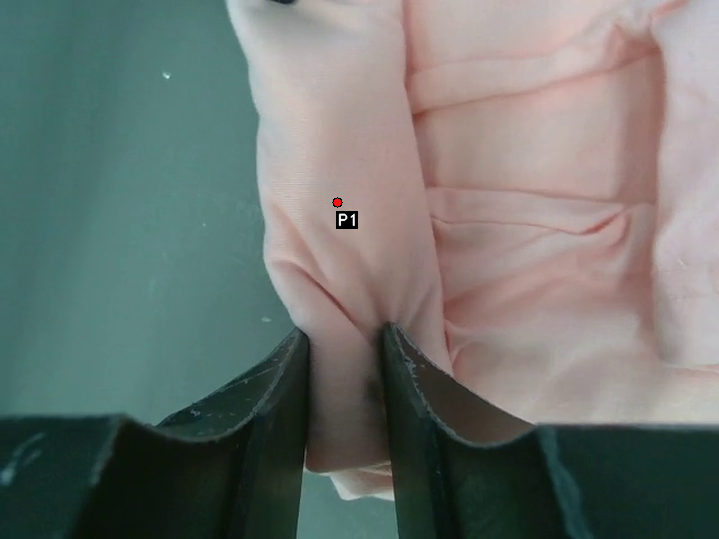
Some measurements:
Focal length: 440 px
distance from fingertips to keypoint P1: 2 inches.
